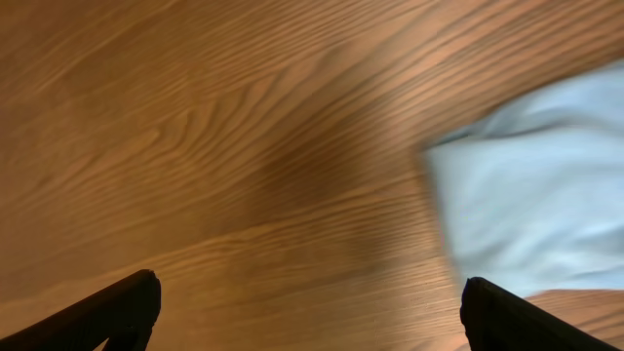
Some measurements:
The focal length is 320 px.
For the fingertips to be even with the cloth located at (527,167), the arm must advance 6.2 in.
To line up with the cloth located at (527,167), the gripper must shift right.
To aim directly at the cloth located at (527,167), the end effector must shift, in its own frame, down.
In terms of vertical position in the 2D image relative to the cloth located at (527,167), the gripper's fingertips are further down.
